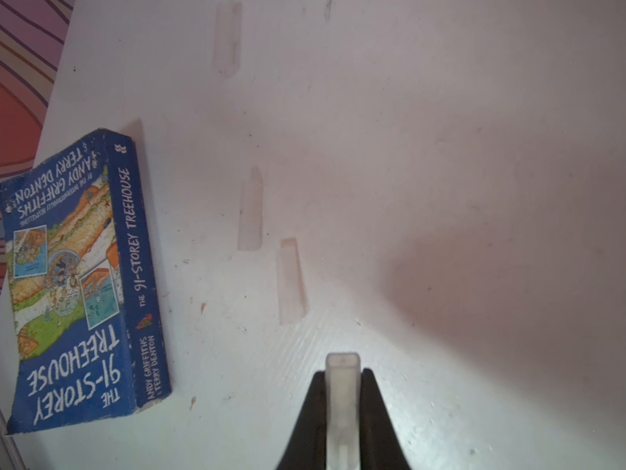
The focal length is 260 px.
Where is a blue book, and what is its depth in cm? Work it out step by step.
Position in the image: (94, 373)
Edges: (52, 156), (90, 420)
Size in pixels = sqrt((90 - 52)**2 + (420 - 156)**2) = 267 px
True size ~ 19.7 cm
Depth = focal length * true size / size in pixels = 260 * 19.7 / 267 = 19.2 cm
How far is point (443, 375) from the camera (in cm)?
12.4
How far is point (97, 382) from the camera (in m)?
0.188
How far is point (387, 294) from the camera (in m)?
0.136
